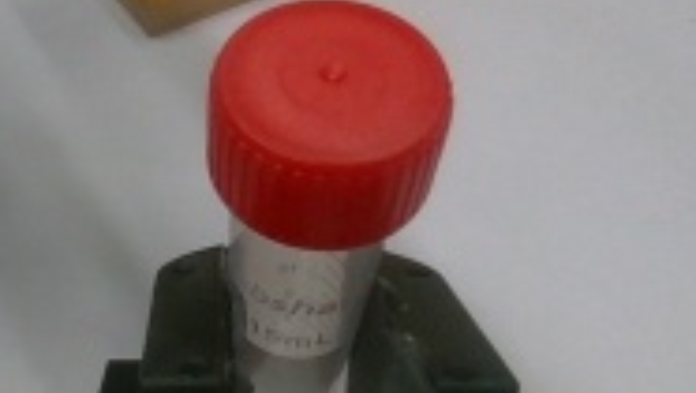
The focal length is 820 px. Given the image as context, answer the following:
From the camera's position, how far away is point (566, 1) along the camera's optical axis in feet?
1.12

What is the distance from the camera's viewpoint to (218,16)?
0.32 m

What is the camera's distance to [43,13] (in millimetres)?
314

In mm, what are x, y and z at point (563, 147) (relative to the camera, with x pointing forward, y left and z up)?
(288, -69, 15)

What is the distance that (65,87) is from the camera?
28.7 centimetres

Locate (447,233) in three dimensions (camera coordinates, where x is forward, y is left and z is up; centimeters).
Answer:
(25.8, -2.9, -1.2)

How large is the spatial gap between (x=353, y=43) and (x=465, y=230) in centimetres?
20.0

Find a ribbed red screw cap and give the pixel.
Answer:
[331,117]

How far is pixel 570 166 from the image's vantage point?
282 mm

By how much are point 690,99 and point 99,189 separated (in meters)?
0.21

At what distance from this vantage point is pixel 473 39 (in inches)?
12.70

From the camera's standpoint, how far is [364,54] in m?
0.06

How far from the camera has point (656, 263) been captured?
0.26 metres
